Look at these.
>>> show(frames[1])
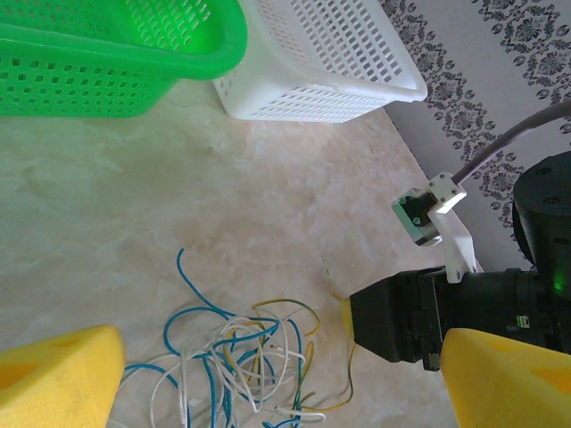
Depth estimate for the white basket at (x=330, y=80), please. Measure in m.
0.264 meters.
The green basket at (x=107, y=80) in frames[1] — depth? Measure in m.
0.198 meters.
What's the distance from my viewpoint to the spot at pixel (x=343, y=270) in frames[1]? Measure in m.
0.343 meters.
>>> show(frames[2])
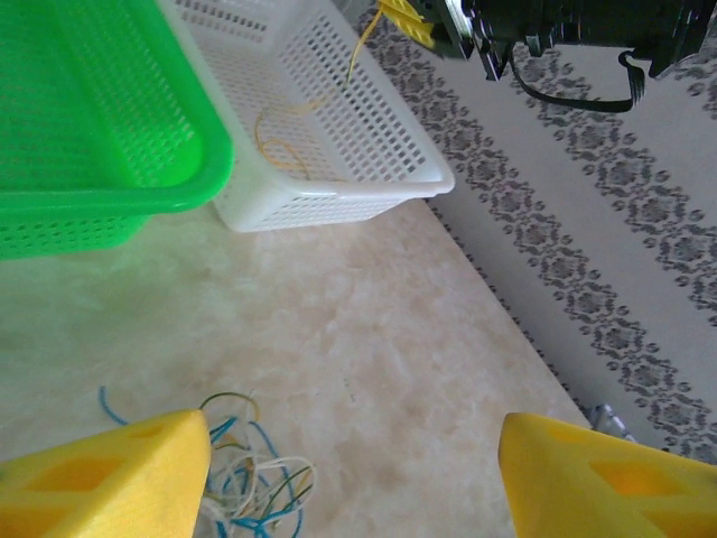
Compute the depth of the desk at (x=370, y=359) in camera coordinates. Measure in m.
0.396 meters.
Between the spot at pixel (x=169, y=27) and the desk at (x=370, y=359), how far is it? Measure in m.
0.304 meters.
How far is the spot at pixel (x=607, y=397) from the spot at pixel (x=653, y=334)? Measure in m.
0.112 meters.
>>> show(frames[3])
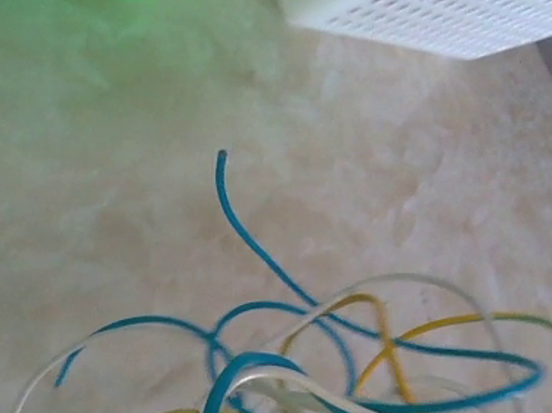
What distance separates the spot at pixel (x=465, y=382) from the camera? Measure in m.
0.304 meters.
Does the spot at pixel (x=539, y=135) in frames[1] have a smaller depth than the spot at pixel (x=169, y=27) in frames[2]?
Nope.
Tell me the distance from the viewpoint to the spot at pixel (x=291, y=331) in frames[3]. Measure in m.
0.237 meters.
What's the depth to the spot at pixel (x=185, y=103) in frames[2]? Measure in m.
0.296 meters.
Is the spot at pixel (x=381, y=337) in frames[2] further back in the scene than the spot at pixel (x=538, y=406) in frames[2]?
Nope.
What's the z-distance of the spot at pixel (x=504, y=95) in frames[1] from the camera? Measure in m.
0.533 meters.
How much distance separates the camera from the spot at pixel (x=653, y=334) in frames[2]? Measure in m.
0.568 meters.
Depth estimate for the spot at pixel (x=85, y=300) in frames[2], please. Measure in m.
0.274 meters.
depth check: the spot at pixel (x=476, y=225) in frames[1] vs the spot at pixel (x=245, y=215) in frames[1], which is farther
The spot at pixel (x=476, y=225) in frames[1].
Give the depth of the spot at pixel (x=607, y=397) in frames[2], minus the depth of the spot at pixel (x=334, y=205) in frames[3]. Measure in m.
0.329 meters.
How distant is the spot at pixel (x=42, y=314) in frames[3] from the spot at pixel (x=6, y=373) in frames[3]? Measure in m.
0.021 meters.
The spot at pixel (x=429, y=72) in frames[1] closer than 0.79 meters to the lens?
Yep.
